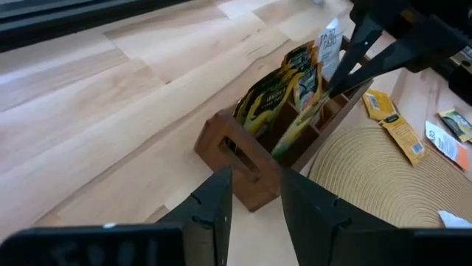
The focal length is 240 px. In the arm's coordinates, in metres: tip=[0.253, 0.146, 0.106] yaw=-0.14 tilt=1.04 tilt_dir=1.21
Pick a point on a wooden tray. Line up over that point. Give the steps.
Wooden tray: at (256, 168)
Going straight down, the gripper lands at: (204, 234)
Gap right in the image ≈ 0.026 m
Gap up in the image ≈ 0.040 m
Image right, in the arm's axes = (cos(yaw), sin(yaw)) = (cos(-0.14), sin(-0.14)) = (0.990, -0.140)
Image up, in the arm's axes = (-sin(yaw), cos(yaw)) = (0.140, 0.990)
Move = gap right × image right + gap up × image up = 0.026 × (0.990, -0.140) + 0.040 × (0.140, 0.990) = (0.031, 0.036) m
New position = tip + move = (0.253, 0.146) + (0.031, 0.036) = (0.284, 0.182) m
Length of the move = √(0.031² + 0.036²) = 0.048 m
Lined up to begin with (within 0.02 m)? 0.048 ≥ 0.02, so no
